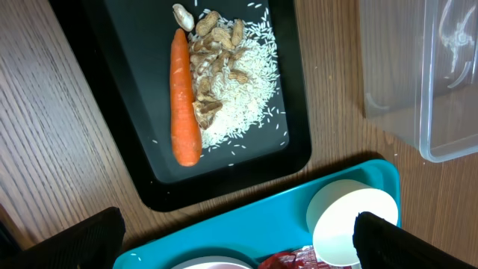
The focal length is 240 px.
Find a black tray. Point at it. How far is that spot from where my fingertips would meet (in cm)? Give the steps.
Where the fingertips would meet: at (237, 221), depth ≈ 9.5 cm
Black tray: at (118, 30), depth ≈ 22.4 cm
Ahead = object depth - fingertip depth = 22.4 - 9.5 = 12.9 cm
Right of the fingertips ≈ -11.2 cm
Down from the fingertips ≈ -13.2 cm
Distance = sqrt(ahead^2 + right^2 + down^2) = sqrt(12.9^2 + (-11.2)^2 + (-13.2)^2) = 21.6 cm
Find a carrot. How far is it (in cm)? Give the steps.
Location: (184, 127)
Opposite edges: (176, 31), (188, 165)
Apparent size = sqrt((188 - 176)^2 + (165 - 31)^2) = 135 px
Physical size ≈ 13.2 cm
Distance = focal length * physical size / apparent size = 240 * 13.2 / 135 = 23.5 cm
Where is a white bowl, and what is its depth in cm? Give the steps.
Location: (347, 198)
Opposite edges: (315, 250), (375, 189)
Apparent size = sqrt((375 - 315)^2 + (250 - 189)^2) = 86 px
Physical size ≈ 10.8 cm
Distance = focal length * physical size / apparent size = 240 * 10.8 / 86 = 30.1 cm
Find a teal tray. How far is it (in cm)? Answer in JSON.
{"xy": [261, 230], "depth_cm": 34.2}
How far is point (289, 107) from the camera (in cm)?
27.9
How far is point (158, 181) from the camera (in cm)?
28.2
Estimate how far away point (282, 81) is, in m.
0.271
